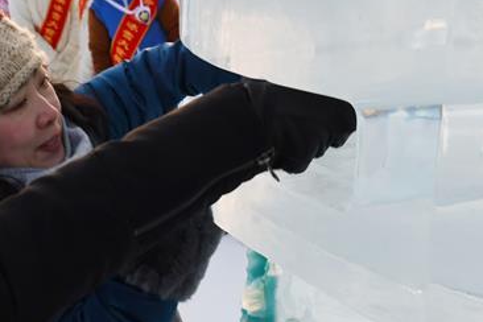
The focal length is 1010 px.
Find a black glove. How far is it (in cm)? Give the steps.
Pixel: (300, 123)
Edges: (243, 85), (345, 141)
Size in the image = sqrt((345 - 243)**2 + (141 - 85)**2) = 116 px
Actual size ~ 13.0 cm
Distance = focal length * actual size / size in the image = 1010 * 13.0 / 116 = 113.2 cm
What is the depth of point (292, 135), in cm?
113.0
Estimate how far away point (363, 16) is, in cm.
102.9
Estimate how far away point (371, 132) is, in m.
1.097
